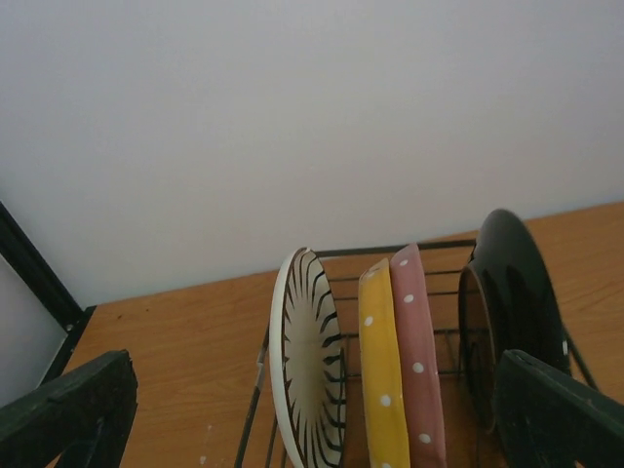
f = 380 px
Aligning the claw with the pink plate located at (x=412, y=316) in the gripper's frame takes 6.7 centimeters right and 8.6 centimeters down.
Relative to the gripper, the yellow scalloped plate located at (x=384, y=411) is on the right.
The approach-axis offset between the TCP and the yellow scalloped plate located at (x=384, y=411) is 9.5 centimeters.
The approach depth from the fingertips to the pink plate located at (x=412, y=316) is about 14.0 centimeters.
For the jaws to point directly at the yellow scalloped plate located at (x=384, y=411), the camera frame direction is down.
